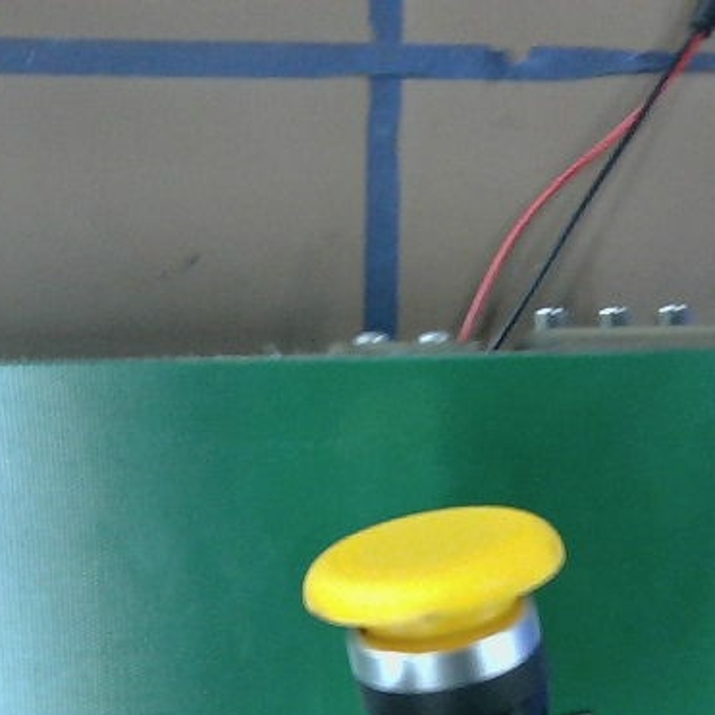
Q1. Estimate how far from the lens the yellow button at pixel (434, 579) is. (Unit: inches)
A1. around 5.4in

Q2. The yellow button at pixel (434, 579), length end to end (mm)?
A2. around 43mm

